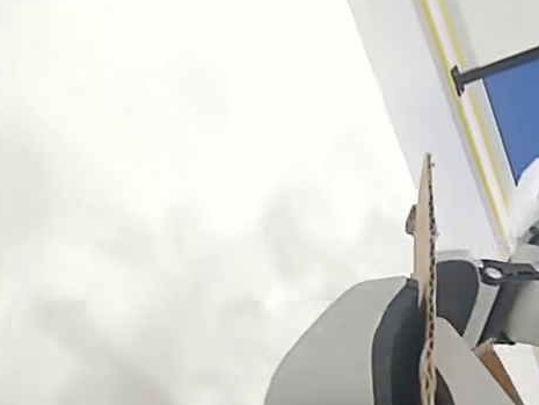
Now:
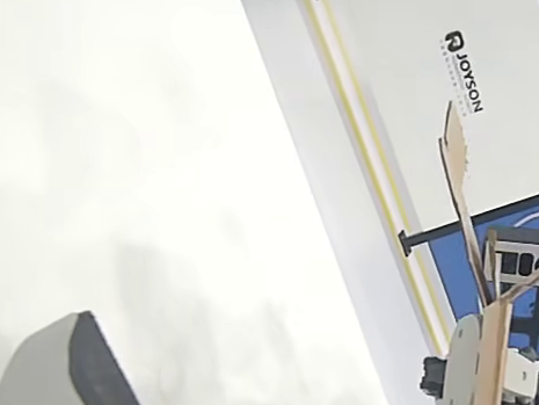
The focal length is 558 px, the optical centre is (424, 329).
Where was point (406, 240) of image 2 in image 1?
[459, 77]
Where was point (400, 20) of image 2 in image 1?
out of view
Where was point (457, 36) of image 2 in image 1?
out of view
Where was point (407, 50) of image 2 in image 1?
out of view
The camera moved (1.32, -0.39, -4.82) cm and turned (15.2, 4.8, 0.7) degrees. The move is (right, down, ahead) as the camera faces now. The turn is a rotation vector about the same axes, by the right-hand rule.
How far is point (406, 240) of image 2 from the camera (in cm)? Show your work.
In image 1: (459, 77)
Lens distortion: small
Without the rotation = (459, 77) rotated by (-15.2, -4.8, -0.7) degrees = (409, 240)
Parallax in x = 409 - 406 = 3 px, too small to triangulate
Depth by eye ≈ 308.2 cm
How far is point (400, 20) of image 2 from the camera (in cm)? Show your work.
In image 1: out of view, so can't triangulate
Depth by eye ≈ 270.5 cm
